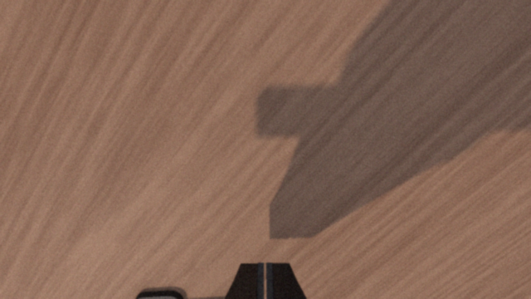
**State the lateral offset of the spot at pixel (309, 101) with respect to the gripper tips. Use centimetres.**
1.6 centimeters right

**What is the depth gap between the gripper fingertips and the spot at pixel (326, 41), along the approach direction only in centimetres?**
1.6 centimeters

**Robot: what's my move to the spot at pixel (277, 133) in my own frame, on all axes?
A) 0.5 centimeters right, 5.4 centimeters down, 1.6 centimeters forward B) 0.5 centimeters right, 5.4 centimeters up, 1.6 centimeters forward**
B

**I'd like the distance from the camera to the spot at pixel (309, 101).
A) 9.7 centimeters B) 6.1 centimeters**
A

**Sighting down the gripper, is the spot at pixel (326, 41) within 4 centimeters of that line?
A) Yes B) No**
B

